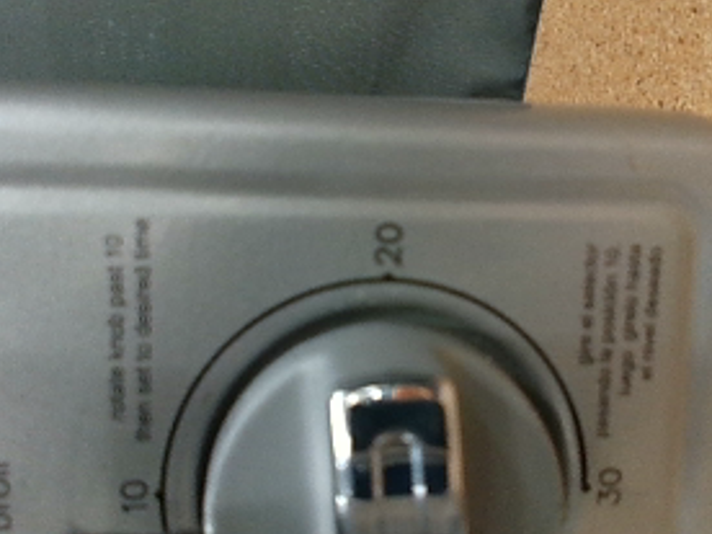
Distance of pixel column 545, row 372 from camera < 13 centimeters? (Y/N)
=> Y
Work out how far pixel column 623, row 21 is from the camera's viewpoint. Use cm. Roughly is fine.
=> 25 centimeters
How far from the camera would you say pixel column 1, row 114 is? Use cm. Roughly is fine.
=> 7 centimeters
Where along the depth axis is pixel column 16, row 9, counting from the camera? Use cm. Roughly is fine.
=> 33 centimeters
